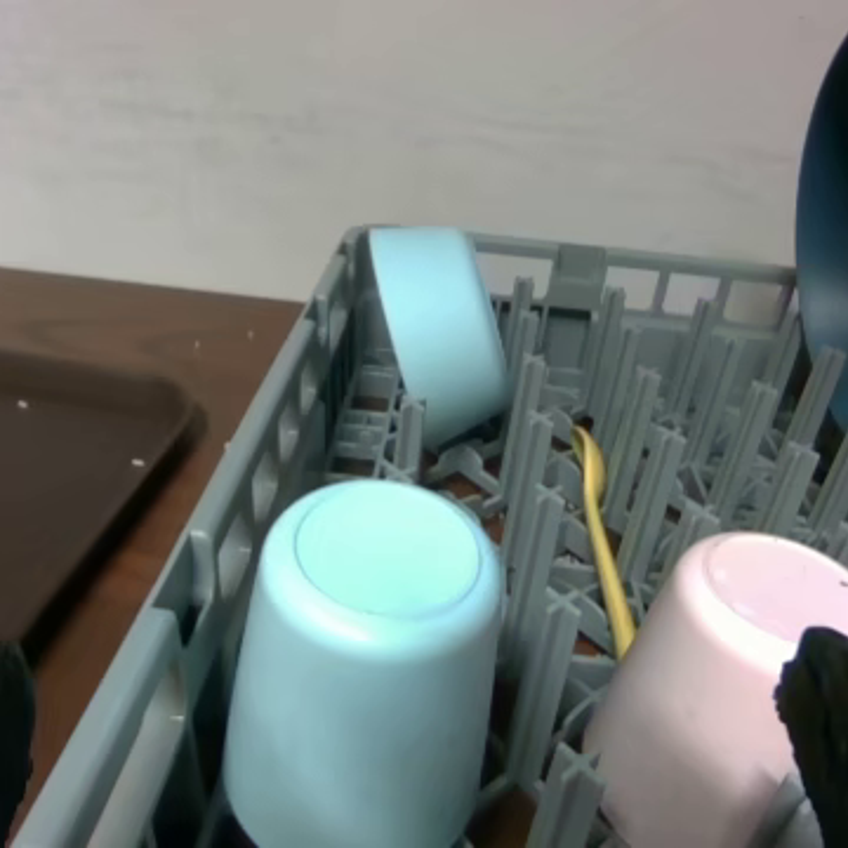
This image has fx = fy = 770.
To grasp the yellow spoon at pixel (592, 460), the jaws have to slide right.
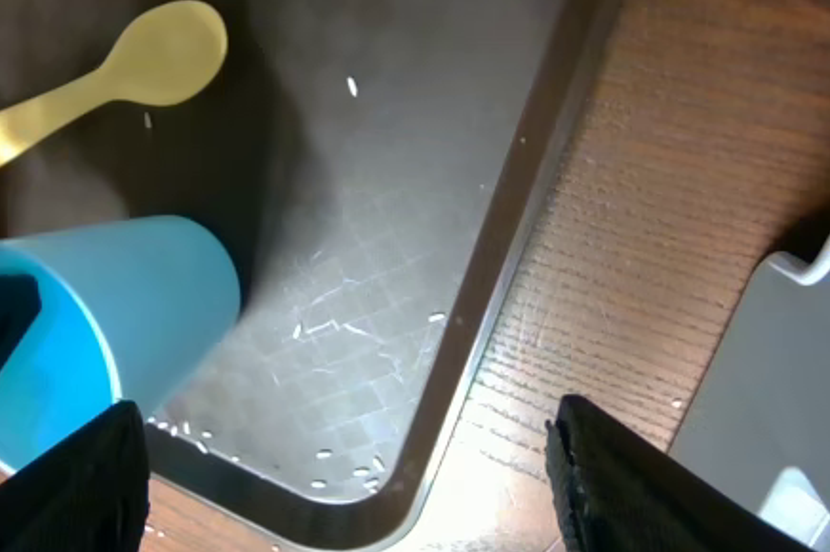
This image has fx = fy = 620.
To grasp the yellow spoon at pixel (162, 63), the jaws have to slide left.
